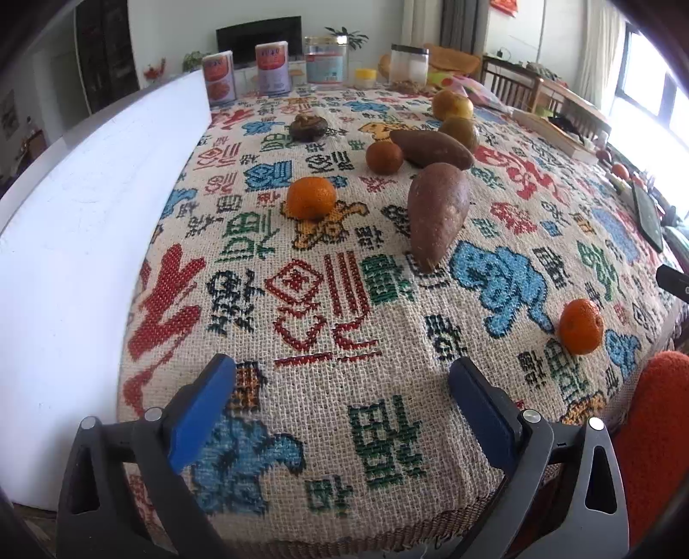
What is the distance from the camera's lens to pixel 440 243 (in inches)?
5.14

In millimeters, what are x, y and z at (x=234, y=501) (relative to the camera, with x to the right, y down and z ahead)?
(-44, 89, 75)

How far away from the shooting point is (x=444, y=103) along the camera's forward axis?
11.93 inches

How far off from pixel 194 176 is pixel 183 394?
0.745ft

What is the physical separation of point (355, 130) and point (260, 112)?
0.607 feet

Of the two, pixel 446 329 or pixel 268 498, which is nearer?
pixel 268 498

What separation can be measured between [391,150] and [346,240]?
0.325 feet

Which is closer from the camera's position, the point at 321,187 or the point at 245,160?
the point at 321,187

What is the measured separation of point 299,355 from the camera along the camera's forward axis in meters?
0.118

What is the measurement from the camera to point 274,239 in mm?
164

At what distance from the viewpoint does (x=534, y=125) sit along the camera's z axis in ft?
1.327

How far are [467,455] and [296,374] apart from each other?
0.084 m

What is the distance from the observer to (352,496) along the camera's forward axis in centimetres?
8.0

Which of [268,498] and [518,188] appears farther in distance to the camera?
[518,188]

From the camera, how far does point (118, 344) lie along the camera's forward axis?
0.356 ft

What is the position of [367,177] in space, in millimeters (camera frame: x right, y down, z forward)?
(22, -90, 210)

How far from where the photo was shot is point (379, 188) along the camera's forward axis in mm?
201
